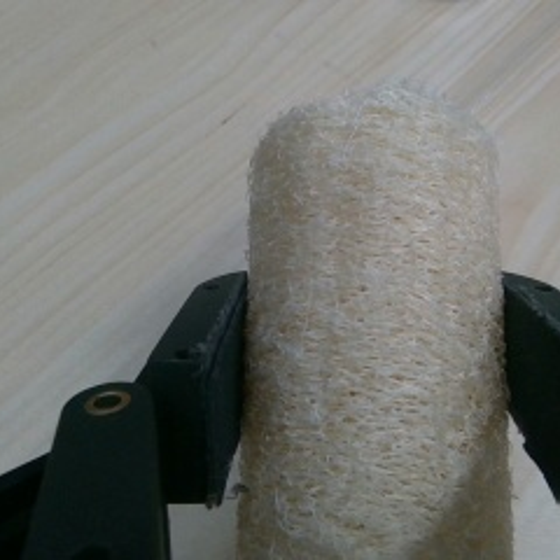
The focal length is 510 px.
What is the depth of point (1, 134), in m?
0.19
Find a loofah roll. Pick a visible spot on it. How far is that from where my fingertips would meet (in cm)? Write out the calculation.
Where the fingertips would meet: at (370, 313), depth ≈ 11.4 cm
Loofah roll: at (376, 442), depth ≈ 7.1 cm
Forward = object depth − fingertip depth = 7.1 − 11.4 = -4.3 cm
Right of the fingertips ≈ -0.3 cm
Down from the fingertips ≈ 1.5 cm
Distance = √(forward² + right² + down²) = √((-4.3)² + (-0.3)² + 1.5²) = 4.6 cm
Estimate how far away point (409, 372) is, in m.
0.07
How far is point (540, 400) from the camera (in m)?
0.08
